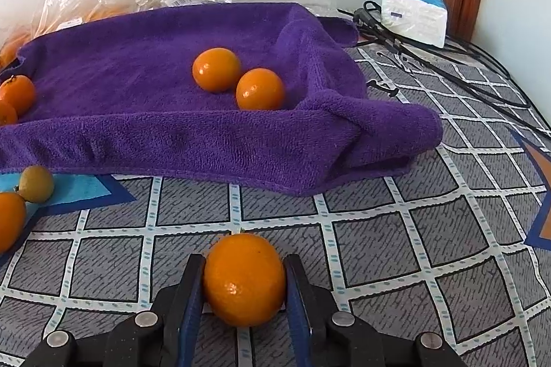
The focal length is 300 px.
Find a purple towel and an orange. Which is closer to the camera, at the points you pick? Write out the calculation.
Purple towel: pixel (121, 104), depth ~ 20.6 cm
Orange: pixel (244, 282), depth ~ 9.6 cm
Depths: 9.6 < 20.6
Closer to the camera: orange
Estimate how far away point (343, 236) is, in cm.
13.0
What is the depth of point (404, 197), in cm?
14.0
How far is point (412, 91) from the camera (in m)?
0.207
